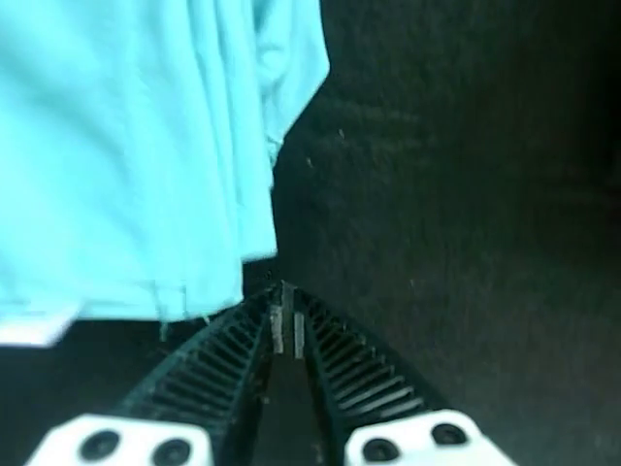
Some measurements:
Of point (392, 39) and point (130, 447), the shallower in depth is point (130, 447).
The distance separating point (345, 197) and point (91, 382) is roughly 10.9 cm.
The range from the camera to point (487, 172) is 13.3 cm.
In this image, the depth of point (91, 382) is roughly 15.3 cm.
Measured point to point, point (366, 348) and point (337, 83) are 7.4 cm apart.
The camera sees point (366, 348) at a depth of 10.5 cm.
